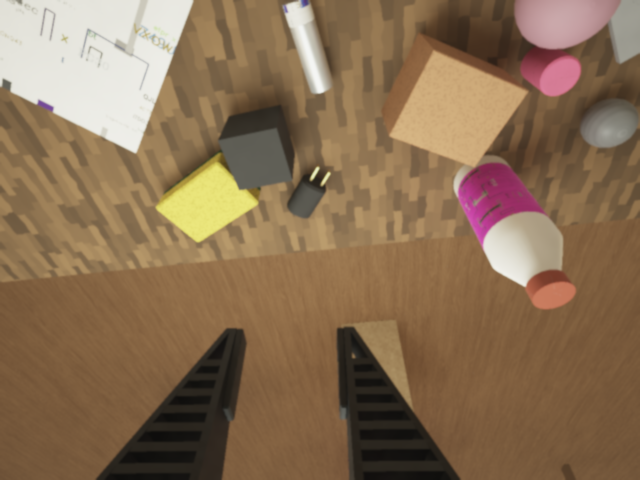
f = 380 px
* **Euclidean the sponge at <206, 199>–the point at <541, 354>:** 72.1 inches
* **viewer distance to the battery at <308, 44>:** 11.9 inches
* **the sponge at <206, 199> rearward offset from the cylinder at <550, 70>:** 3.6 inches
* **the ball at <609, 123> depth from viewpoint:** 13.0 inches
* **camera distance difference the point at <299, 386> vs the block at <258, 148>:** 61.9 inches
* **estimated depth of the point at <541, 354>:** 67.9 inches
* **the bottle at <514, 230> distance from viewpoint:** 12.1 inches
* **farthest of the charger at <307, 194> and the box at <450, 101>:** the charger
